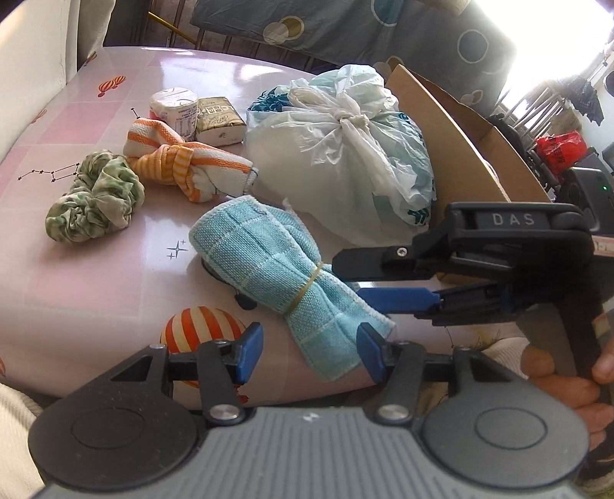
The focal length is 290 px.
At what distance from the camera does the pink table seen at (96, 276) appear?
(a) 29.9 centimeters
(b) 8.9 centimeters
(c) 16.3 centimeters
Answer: c
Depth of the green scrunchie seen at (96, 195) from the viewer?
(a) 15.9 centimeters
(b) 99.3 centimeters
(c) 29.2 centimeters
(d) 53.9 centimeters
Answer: a
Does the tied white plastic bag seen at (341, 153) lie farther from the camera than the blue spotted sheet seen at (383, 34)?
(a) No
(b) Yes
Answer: a
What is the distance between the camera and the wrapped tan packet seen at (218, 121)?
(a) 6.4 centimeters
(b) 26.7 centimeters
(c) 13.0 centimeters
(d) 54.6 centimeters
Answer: b
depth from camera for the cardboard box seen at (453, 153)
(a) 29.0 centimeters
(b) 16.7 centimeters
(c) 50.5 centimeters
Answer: a
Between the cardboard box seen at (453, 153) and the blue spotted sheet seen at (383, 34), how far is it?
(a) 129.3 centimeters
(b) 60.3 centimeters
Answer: a
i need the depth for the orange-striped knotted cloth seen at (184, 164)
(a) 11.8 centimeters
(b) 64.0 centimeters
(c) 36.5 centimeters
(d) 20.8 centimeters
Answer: d
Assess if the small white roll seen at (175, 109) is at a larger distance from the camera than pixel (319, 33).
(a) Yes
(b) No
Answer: b
